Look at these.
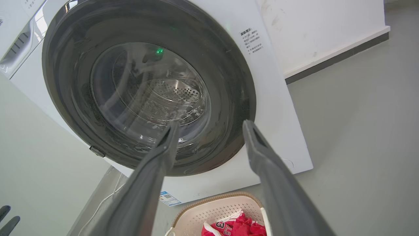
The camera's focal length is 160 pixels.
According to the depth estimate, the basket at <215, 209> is 0.534 m from the camera.
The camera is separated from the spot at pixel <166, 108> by 0.475 m.
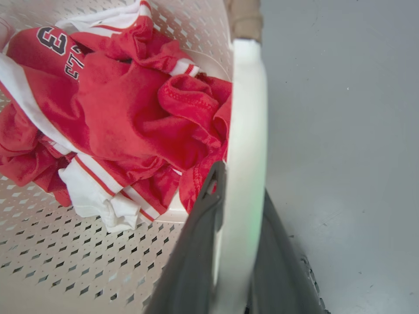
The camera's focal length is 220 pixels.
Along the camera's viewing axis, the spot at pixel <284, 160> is 0.424 m out.
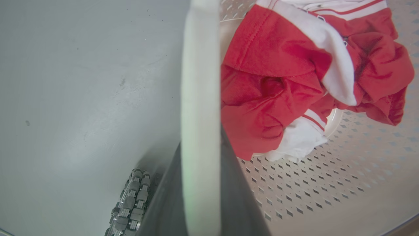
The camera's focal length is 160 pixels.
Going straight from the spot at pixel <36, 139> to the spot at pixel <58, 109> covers 0.099 m.
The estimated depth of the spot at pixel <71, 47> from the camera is 0.354 m.
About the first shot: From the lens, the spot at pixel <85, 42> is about 0.309 m away.
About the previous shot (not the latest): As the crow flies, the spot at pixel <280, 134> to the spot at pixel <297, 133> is 0.032 m.
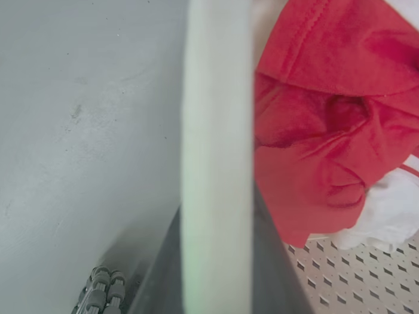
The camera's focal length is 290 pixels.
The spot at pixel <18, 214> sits 0.428 m from the camera.
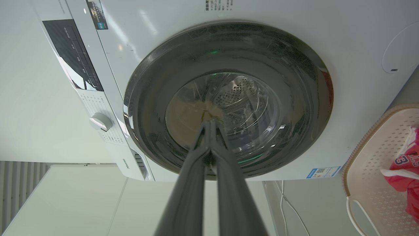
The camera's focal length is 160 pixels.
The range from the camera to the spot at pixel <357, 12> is 0.284 m.
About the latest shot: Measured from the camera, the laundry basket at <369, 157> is 0.404 m away.
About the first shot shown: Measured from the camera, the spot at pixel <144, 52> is 0.354 m away.
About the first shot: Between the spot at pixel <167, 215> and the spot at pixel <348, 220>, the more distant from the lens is the spot at pixel <167, 215>.
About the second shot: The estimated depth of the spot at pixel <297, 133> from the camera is 0.409 m.
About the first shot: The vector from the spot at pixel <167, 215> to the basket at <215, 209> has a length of 0.344 m.
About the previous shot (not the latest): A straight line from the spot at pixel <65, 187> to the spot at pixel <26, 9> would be 0.239 m long.
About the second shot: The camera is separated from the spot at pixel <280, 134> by 0.415 m.
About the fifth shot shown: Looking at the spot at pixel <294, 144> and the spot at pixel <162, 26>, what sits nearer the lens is the spot at pixel <162, 26>.
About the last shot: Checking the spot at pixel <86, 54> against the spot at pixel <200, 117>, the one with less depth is the spot at pixel <86, 54>.
